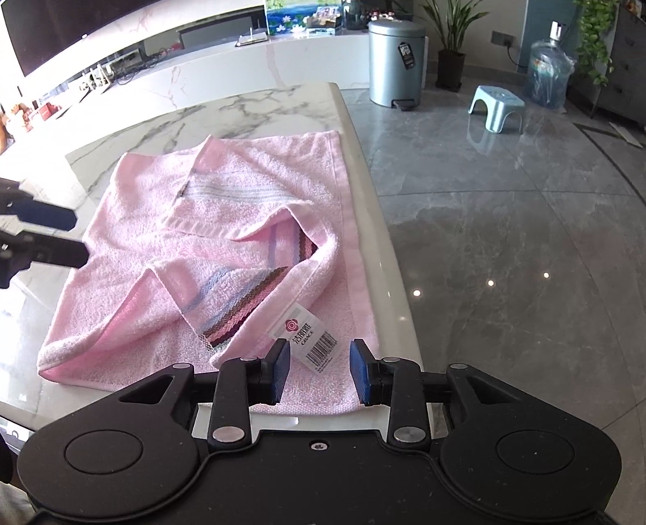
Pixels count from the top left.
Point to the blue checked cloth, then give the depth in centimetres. I can't tell, because I don't see any blue checked cloth.
Identify whichever of pixel (311, 40) and the pink towel located at (223, 258) lies farther from the camera. Pixel (311, 40).
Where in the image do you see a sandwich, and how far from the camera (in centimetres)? I can't tell, because I don't see any sandwich.
Find the distance between the marble tabletop located at (247, 106) and the camera. 48.1 centimeters.
